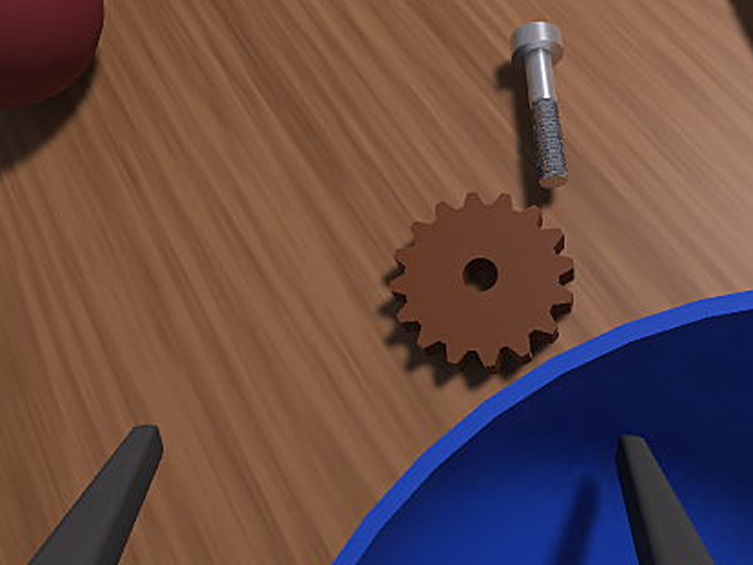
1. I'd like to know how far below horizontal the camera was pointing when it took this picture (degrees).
66°
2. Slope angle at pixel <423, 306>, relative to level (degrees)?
0°
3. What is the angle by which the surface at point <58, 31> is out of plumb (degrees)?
0°
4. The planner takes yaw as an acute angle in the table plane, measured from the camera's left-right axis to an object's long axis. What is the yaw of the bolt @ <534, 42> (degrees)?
89°
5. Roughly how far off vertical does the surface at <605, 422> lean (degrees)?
25°
